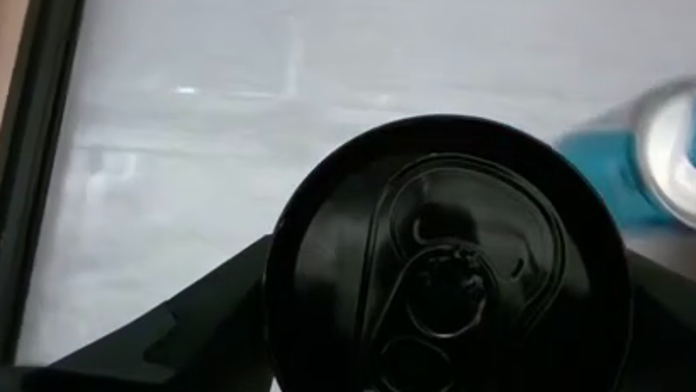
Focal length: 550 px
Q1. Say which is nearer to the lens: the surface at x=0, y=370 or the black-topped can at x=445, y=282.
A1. Of the two, the surface at x=0, y=370 and the black-topped can at x=445, y=282, the one nearest the camera is the surface at x=0, y=370.

